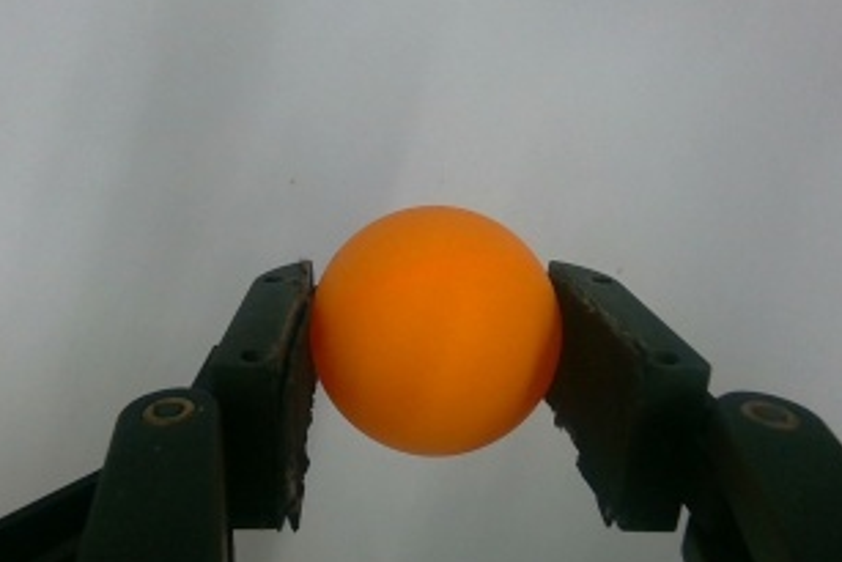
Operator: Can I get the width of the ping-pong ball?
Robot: 3.5 cm.
